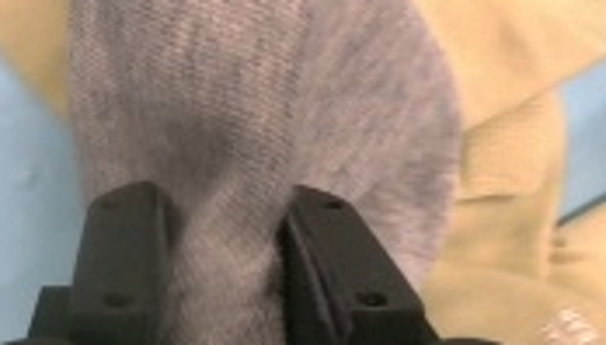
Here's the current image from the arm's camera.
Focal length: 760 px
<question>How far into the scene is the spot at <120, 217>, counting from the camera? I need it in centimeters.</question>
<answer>Approximately 9.3 cm.</answer>
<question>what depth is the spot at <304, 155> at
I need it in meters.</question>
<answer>0.106 m or so.</answer>
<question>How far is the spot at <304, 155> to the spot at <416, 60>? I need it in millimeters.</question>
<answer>25 mm</answer>
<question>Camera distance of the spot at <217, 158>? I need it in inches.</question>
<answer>Its depth is about 3.8 in.</answer>
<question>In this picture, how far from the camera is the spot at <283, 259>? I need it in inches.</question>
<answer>Roughly 3.8 in from the viewpoint.</answer>
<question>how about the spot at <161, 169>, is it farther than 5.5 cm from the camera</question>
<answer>yes</answer>
